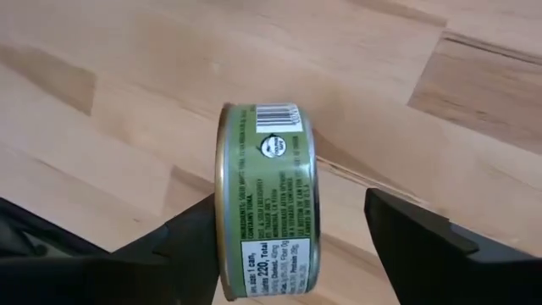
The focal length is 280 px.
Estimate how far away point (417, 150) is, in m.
0.148
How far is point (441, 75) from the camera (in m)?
0.138
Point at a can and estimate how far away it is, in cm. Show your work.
Location: (266, 177)
Endpoints: (215, 203), (318, 197)
Apparent span = √((318 - 215)² + (203 - 197)²) = 103 px
Actual span ≈ 3.3 cm
Distance from the camera = focal length × actual span / apparent span = 280 × 3.3 / 103 = 9.0 cm
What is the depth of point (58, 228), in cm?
22.4
